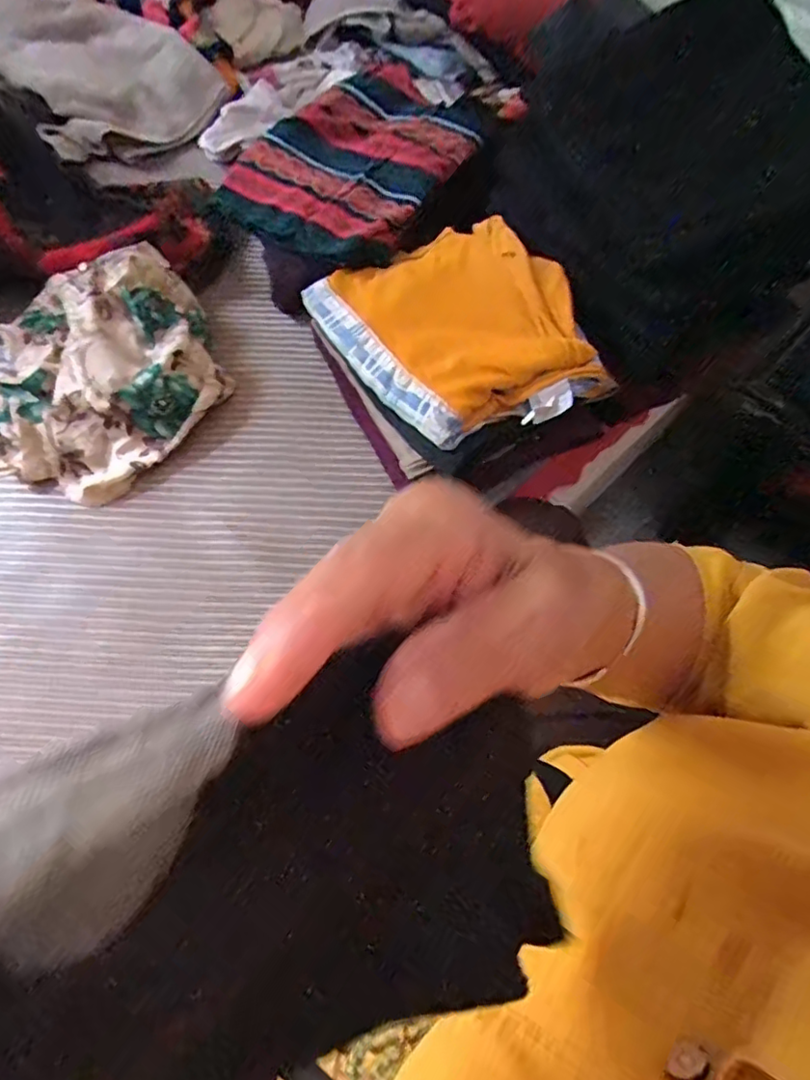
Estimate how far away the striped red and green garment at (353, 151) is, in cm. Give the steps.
Endpoints: (406, 64), (264, 241)
Actual size: about 25.5 cm
Size in pixels = sqrt((406 - 264)^2 + (241 - 64)^2) = 227 px
Focal length: about 610 px
Distance = focal length * actual size / size in pixels = 610 * 25.5 / 227 = 68.5 cm
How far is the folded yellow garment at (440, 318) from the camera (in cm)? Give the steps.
Endpoints: (354, 372), (568, 280)
Actual size: about 21.8 cm
Size in pixels = sqrt((568 - 354)^2 + (372 - 280)^2) = 233 px
Distance = focal length * actual size / size in pixels = 610 * 21.8 / 233 = 57.1 cm
